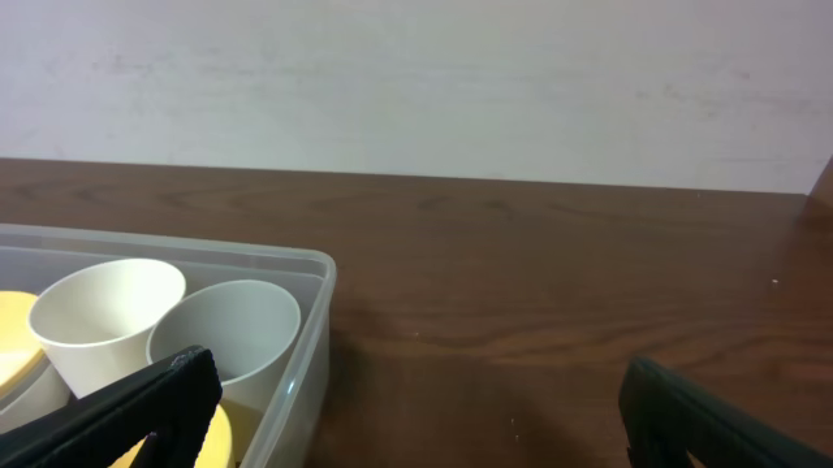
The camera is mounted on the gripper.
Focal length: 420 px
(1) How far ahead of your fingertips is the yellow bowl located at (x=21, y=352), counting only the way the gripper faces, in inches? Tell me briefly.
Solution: Looks like 4.2 in.
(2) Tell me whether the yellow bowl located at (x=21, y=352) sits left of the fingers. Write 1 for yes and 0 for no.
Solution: 1
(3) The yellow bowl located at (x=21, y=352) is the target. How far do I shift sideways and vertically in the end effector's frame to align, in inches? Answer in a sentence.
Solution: It's 8.5 in to the left and 3.3 in down.
